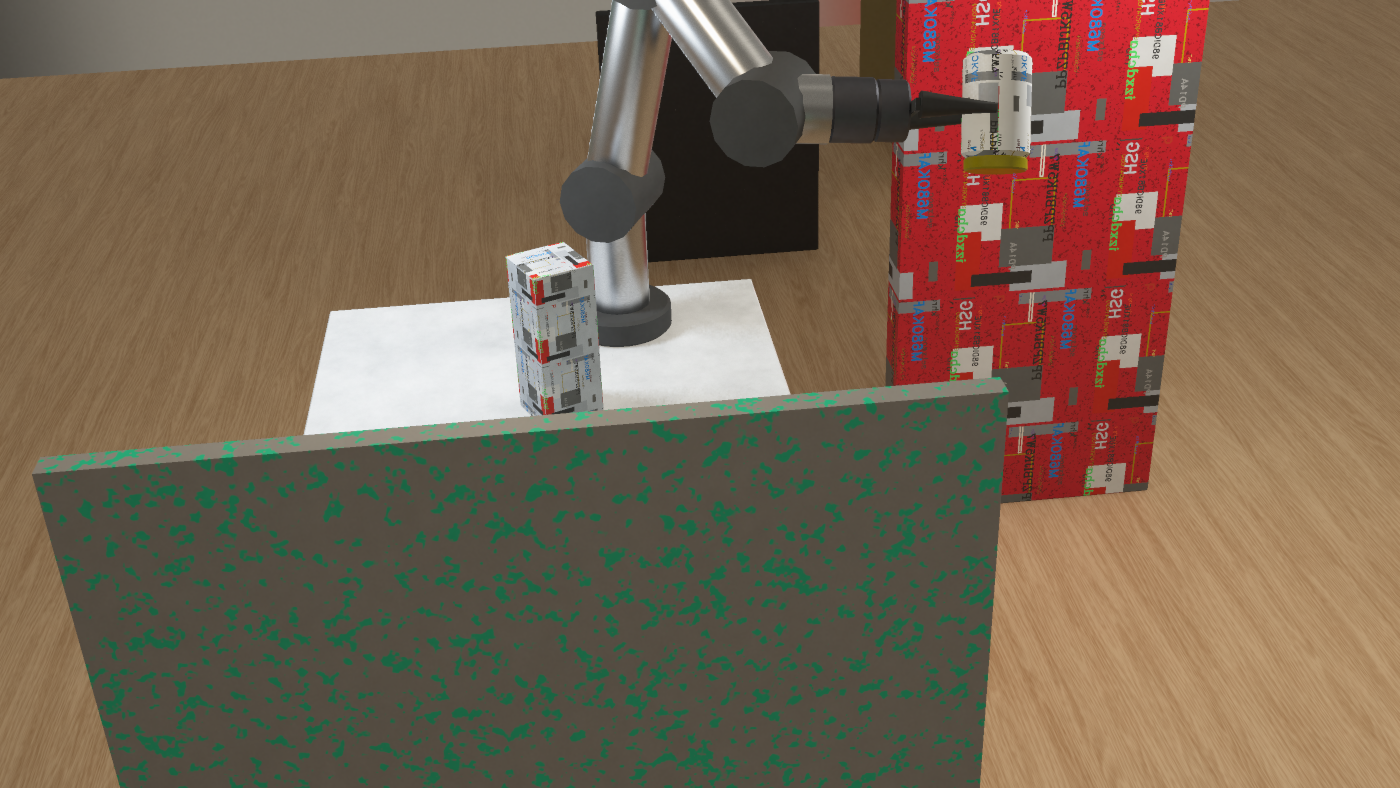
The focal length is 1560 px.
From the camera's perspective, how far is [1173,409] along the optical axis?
11.220 ft

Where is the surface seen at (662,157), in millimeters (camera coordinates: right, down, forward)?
(-98, -616, 4057)

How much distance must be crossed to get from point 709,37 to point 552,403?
1.496 feet

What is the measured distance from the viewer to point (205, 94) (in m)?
5.620

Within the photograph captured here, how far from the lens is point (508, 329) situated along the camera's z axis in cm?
207.6

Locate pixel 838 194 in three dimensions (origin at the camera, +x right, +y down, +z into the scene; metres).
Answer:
(0.408, -0.587, 4.584)

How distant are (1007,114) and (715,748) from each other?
36.03 inches

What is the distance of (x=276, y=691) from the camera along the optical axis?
3.416 ft

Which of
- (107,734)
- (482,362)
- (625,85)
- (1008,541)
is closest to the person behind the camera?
(107,734)

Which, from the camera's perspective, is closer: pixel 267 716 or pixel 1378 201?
pixel 267 716

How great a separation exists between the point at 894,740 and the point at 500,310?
3.757ft

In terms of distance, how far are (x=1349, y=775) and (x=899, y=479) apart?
1.735m

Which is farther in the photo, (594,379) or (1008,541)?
(1008,541)

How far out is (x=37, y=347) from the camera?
3.866 meters

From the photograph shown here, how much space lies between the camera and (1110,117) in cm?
273.9

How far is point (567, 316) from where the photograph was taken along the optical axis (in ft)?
5.839

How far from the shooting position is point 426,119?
5.299m
